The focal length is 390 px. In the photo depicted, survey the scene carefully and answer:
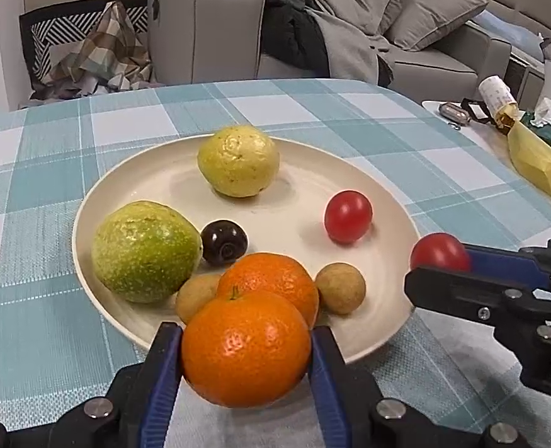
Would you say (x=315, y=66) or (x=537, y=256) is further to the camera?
(x=315, y=66)

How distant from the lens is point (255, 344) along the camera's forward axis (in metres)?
0.100

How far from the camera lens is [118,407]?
0.249 ft

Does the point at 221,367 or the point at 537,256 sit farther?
the point at 537,256

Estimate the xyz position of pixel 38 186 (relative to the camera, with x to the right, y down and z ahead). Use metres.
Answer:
(-0.178, -0.030, 0.252)

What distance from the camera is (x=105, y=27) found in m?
1.249

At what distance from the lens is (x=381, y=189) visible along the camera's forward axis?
0.255m

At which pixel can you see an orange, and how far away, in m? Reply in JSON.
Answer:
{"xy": [246, 353], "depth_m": 0.099}

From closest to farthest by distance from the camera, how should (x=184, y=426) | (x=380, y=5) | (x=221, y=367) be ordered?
(x=221, y=367) < (x=184, y=426) < (x=380, y=5)

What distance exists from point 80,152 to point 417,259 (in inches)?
10.83

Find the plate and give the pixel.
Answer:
[123,198]

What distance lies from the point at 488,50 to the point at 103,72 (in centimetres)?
152.7

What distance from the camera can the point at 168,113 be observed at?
369 millimetres

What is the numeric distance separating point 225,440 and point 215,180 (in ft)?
0.511

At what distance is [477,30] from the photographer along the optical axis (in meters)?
1.325

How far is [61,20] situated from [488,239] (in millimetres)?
1574

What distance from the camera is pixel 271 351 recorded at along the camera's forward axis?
10.1cm

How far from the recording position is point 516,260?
0.156m

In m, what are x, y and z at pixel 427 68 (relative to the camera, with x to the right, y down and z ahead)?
(0.540, -0.541, 1.210)
